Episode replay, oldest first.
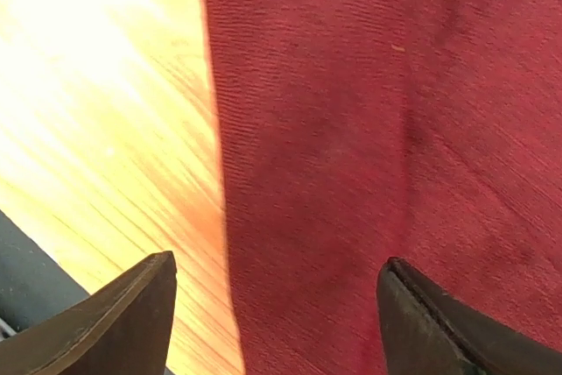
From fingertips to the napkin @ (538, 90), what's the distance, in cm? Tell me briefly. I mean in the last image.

Straight-line range from the fingertips to the napkin @ (538, 90): 10.5 centimeters.

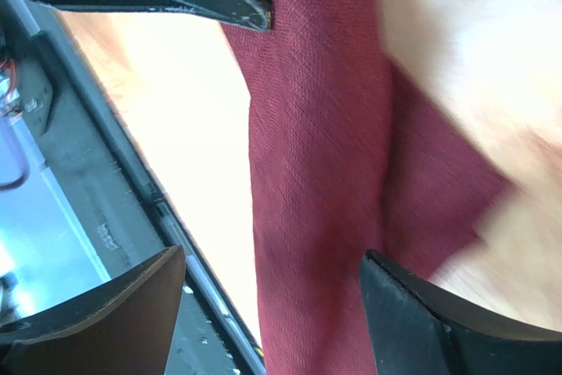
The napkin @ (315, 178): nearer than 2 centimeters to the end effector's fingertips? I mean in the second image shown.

no

